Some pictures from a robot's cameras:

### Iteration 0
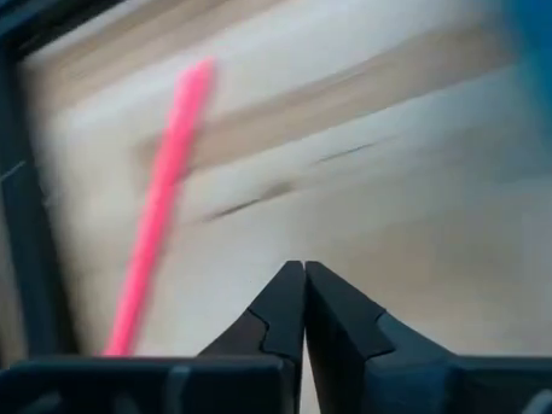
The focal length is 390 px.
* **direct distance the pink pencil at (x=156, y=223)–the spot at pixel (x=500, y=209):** 140 millimetres
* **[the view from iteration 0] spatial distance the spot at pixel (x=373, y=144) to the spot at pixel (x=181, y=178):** 85 millimetres

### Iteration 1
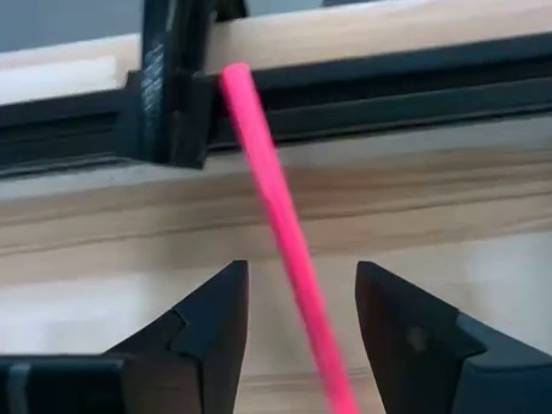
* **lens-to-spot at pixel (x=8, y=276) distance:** 136 millimetres
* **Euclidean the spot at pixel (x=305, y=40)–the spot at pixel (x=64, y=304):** 121 millimetres
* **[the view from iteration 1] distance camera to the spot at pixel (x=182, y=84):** 109 millimetres
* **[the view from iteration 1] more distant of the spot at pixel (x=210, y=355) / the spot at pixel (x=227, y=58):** the spot at pixel (x=227, y=58)
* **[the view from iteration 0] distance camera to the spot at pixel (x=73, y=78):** 198 millimetres
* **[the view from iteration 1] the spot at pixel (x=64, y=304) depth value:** 134 millimetres
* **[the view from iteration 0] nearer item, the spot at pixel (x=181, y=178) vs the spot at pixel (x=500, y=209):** the spot at pixel (x=500, y=209)
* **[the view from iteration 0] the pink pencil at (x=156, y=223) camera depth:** 180 millimetres
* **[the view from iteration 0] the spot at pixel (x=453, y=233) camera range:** 139 millimetres
